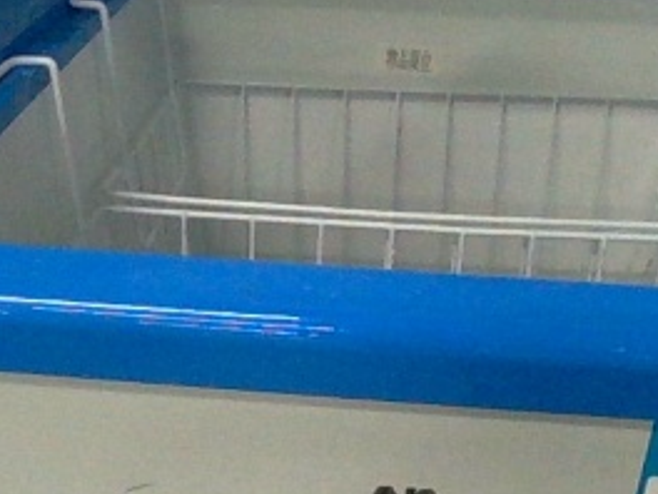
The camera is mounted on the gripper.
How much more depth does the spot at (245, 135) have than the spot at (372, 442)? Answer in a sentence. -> The spot at (245, 135) sits 524 millimetres further back.
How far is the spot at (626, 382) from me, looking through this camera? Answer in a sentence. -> It's 241 millimetres away.
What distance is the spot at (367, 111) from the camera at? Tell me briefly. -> 774 millimetres.
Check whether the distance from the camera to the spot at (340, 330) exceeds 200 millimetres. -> Yes
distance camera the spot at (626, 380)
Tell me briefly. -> Somewhere near 241 millimetres.
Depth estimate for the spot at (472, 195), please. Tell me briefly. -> 801 millimetres.
